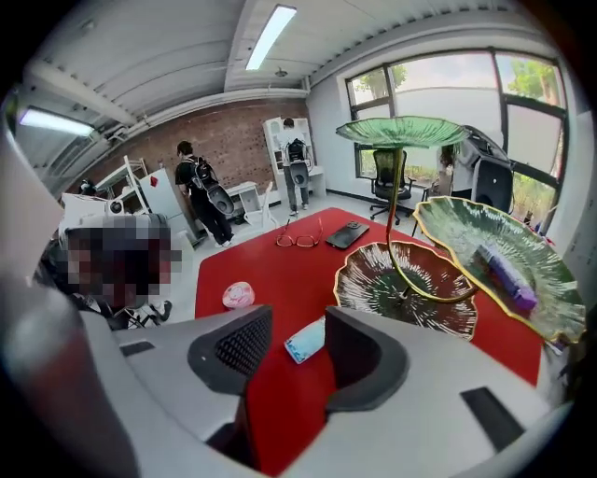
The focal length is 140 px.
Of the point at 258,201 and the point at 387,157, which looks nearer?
the point at 387,157

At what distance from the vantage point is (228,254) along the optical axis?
0.47 metres

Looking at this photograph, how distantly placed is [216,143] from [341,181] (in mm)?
2922

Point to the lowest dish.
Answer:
[410, 280]

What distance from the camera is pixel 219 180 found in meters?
2.74

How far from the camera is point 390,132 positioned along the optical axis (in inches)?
4.47

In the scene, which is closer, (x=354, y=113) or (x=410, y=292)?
(x=410, y=292)

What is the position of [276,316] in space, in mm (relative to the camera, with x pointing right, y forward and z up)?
(-39, 246, -152)

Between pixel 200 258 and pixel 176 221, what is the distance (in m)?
0.86

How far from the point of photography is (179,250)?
2023 mm

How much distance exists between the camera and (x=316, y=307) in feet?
0.82

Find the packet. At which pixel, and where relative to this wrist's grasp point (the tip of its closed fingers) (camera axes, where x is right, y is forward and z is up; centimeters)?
[307,341], offset (2.1, 6.3, -9.1)

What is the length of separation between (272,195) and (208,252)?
2.04 m

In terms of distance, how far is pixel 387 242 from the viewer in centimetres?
21.8

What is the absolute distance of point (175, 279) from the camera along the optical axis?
5.399ft

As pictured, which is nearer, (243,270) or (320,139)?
(243,270)

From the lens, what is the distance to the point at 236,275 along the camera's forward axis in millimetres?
366

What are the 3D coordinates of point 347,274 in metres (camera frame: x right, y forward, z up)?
(0.093, 0.248, -0.068)

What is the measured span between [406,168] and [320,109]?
2.32 m
